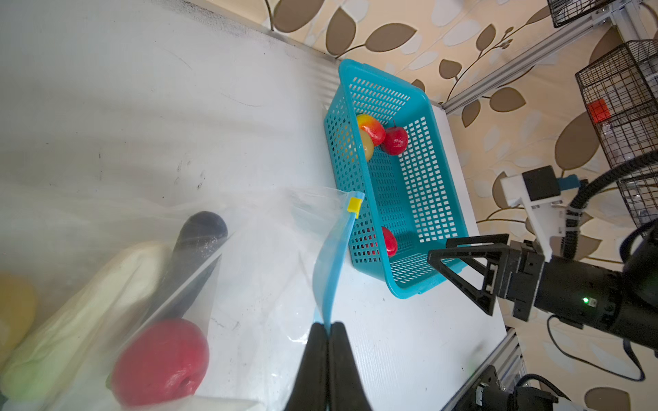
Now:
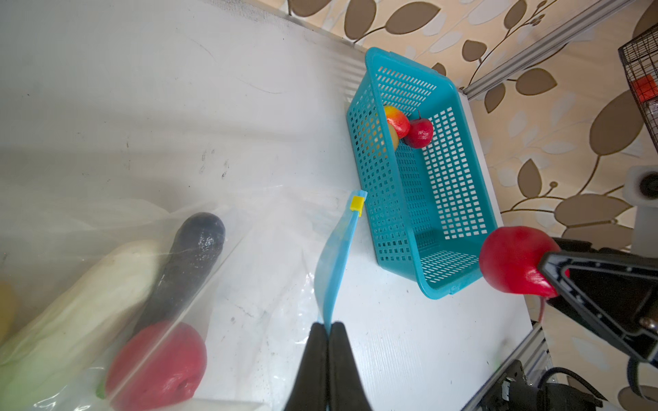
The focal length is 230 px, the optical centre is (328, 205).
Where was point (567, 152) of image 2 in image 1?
[535, 166]
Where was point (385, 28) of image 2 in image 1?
[365, 45]
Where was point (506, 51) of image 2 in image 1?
[480, 71]
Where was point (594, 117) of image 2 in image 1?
[558, 134]
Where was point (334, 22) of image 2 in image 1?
[316, 38]
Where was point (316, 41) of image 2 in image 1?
[297, 56]
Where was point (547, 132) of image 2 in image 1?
[518, 146]
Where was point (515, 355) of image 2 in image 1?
[490, 361]
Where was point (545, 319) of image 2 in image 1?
[518, 324]
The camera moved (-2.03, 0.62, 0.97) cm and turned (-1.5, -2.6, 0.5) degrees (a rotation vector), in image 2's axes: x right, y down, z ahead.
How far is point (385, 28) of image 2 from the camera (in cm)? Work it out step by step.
Same point in image 1: (365, 45)
Lens distortion: small, but non-square pixels can throw off triangulation
Depth by eye ≈ 50.7 cm
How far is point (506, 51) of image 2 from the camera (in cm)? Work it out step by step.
Same point in image 1: (480, 71)
Lens distortion: small, but non-square pixels can throw off triangulation
Depth by eye ≈ 65.9 cm
